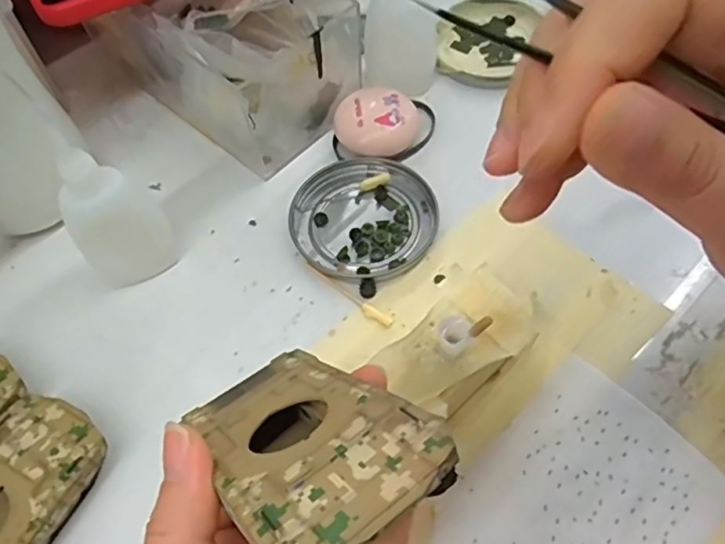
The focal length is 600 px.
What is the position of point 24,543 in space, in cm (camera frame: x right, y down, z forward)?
(-13.2, 10.6, 23.5)

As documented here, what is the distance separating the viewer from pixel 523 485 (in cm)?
25.6

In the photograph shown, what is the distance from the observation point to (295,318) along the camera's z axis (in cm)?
30.5

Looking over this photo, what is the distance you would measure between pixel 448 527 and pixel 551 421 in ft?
0.217

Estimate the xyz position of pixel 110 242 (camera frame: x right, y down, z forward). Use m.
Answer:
(-0.123, -0.014, 0.294)

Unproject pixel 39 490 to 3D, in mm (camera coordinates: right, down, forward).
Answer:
(-132, 89, 244)

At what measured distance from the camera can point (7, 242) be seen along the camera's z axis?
1.118ft

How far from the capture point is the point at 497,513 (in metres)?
0.251

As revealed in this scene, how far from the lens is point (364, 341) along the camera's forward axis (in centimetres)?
29.6

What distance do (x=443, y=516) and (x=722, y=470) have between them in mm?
120

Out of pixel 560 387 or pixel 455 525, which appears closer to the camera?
pixel 455 525

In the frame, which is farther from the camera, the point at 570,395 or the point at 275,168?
the point at 275,168

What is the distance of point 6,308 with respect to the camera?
0.318 metres

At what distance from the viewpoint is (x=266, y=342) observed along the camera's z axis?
0.983ft

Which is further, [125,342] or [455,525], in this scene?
[125,342]

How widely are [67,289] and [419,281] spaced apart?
0.190m

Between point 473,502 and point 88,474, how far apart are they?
162mm

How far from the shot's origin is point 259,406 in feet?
0.616

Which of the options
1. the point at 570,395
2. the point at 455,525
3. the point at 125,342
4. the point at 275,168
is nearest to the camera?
the point at 455,525

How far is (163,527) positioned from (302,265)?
0.181 m

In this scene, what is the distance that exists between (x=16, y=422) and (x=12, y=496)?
1.29 inches

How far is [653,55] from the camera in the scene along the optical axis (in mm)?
119

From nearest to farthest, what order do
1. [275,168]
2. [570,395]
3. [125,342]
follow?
1. [570,395]
2. [125,342]
3. [275,168]
